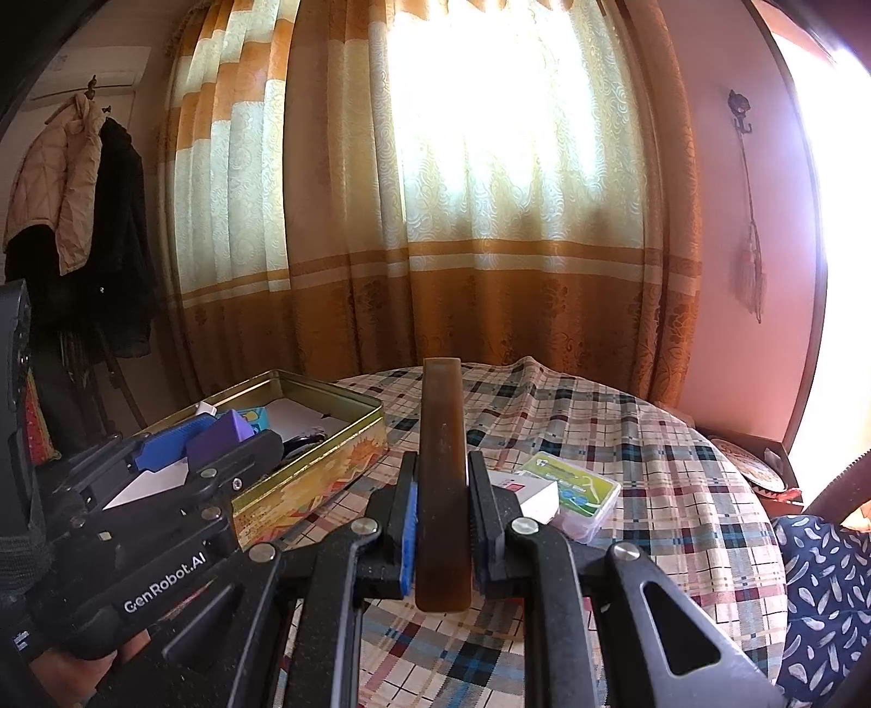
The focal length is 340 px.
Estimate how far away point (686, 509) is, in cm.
19.0
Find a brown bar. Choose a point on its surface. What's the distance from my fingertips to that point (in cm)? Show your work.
Where the fingertips would meet: at (442, 467), depth ≈ 12.9 cm
Brown bar: at (442, 586), depth ≈ 8.3 cm
Forward = object depth - fingertip depth = 8.3 - 12.9 = -4.6 cm
Right of the fingertips ≈ 0.0 cm
Down from the fingertips ≈ 2.5 cm
Distance = sqrt(forward^2 + right^2 + down^2) = sqrt((-4.6)^2 + 0.0^2 + 2.5^2) = 5.2 cm
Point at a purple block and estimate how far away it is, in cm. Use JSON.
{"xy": [231, 428], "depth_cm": 14.2}
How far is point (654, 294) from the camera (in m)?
0.514
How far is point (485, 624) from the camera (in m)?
0.149
